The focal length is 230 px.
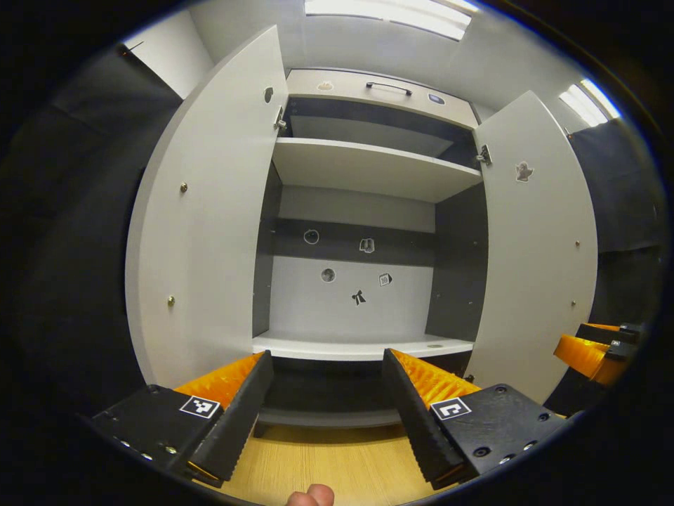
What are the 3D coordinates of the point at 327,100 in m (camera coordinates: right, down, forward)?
(-0.021, -0.390, 0.398)

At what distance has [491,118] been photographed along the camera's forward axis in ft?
1.08

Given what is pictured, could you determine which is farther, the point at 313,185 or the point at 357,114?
the point at 313,185

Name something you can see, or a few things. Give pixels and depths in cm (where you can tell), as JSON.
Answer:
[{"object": "back panel", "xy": [352, 288], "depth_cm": 65.6}, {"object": "white double-door shoe cabinet", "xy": [373, 165], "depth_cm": 46.8}, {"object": "dark handle", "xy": [388, 87]}]

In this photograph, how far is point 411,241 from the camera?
2.184ft

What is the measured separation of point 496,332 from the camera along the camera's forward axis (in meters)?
0.33

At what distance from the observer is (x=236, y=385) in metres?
0.09

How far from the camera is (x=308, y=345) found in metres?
0.43

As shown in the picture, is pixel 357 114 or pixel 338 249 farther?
pixel 338 249

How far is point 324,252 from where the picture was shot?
2.126 ft

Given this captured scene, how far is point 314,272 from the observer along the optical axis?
0.65 metres

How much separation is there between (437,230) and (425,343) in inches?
15.41

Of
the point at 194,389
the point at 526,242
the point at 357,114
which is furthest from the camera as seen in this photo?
the point at 357,114

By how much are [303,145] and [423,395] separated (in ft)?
1.51

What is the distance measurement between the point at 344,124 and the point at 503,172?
411 millimetres

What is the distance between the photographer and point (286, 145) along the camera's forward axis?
39.7 centimetres

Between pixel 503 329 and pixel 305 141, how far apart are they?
56.7 centimetres

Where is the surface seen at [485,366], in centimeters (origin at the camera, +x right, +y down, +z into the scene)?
(30.7, 26.4, 33.2)
